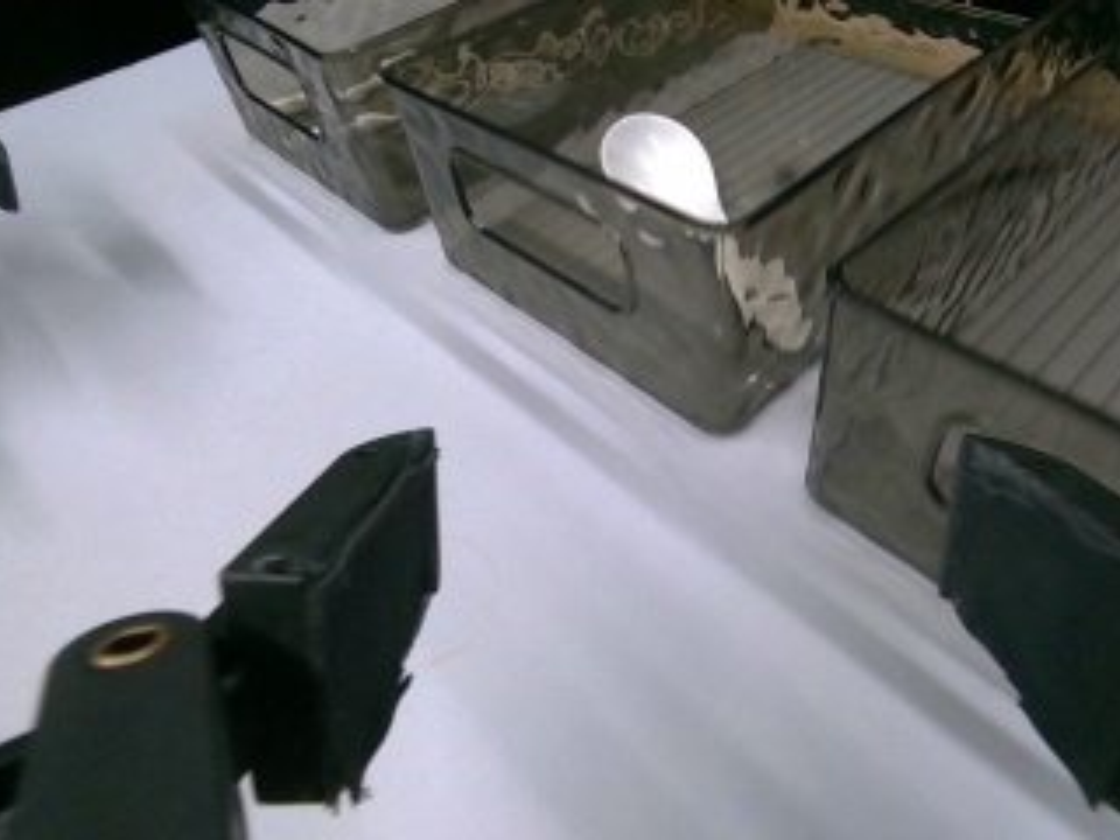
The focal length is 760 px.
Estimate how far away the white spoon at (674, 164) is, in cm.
30.9
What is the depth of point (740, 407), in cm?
22.1
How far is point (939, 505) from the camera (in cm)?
17.1
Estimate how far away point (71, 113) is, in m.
0.434
